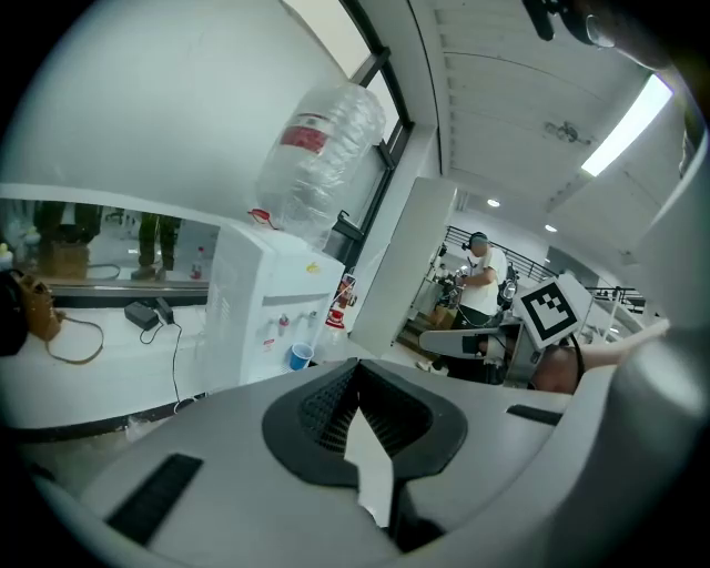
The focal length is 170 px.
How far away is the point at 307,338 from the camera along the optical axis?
577mm

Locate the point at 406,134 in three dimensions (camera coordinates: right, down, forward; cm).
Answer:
(59.5, -174.8, 156.2)

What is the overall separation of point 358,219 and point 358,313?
3.223 ft

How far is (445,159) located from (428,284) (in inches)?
80.11

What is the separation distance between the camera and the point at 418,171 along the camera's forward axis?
152.5cm

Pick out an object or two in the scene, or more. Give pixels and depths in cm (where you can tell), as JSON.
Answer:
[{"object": "clear water bottle", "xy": [322, 154]}, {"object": "white water dispenser", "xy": [266, 298]}, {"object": "small blue cup", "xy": [298, 357], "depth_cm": 50.2}]

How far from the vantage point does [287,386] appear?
72 millimetres

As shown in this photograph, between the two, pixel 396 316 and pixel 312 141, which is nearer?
pixel 312 141

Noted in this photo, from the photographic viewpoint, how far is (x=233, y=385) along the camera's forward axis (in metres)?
0.366

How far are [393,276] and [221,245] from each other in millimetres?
1417

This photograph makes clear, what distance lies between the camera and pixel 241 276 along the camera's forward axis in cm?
32.2

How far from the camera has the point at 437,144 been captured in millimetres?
1737

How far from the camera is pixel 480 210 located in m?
5.894

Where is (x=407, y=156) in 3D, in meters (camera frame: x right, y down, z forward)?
(0.570, -1.390, 1.563)

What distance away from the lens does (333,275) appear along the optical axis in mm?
507

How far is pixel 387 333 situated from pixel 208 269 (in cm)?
155.9

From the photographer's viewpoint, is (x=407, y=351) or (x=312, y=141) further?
(x=407, y=351)

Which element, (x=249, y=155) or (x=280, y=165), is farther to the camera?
(x=249, y=155)
